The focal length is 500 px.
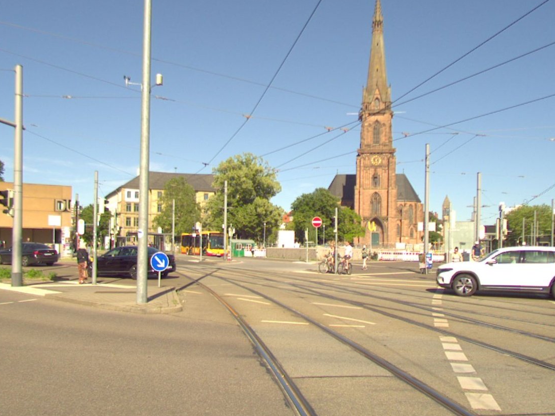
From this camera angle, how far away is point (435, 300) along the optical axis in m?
14.7

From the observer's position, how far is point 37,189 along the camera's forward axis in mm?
53995

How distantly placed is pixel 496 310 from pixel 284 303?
5.19 meters

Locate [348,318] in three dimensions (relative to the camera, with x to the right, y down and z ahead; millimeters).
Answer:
(1459, 2231, 10316)

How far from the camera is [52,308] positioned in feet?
37.6

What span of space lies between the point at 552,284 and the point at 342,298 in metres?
6.48

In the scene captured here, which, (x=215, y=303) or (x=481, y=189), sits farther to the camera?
(x=481, y=189)

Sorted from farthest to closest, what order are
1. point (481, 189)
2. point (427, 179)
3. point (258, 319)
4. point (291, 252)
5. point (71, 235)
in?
point (291, 252) → point (71, 235) → point (481, 189) → point (427, 179) → point (258, 319)

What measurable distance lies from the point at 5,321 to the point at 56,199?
4909 cm

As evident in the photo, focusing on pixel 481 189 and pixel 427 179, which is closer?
pixel 427 179

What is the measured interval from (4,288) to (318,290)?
421 inches

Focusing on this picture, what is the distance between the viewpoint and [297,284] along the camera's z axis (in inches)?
824

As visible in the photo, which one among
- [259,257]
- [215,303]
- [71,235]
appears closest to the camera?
[215,303]

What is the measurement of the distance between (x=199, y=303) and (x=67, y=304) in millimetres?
3277

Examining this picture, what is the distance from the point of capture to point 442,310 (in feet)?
40.6

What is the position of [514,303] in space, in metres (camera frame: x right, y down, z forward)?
(6.75, 2.66, 14.55)

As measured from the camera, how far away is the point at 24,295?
1411 centimetres

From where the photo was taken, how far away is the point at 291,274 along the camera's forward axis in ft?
95.6

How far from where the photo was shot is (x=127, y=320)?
32.1 feet

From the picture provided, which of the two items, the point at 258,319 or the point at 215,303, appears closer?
the point at 258,319

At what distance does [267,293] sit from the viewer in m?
16.3

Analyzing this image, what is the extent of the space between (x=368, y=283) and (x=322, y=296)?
744cm

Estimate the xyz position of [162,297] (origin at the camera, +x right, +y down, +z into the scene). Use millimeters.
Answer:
(-3002, 2274, 12839)
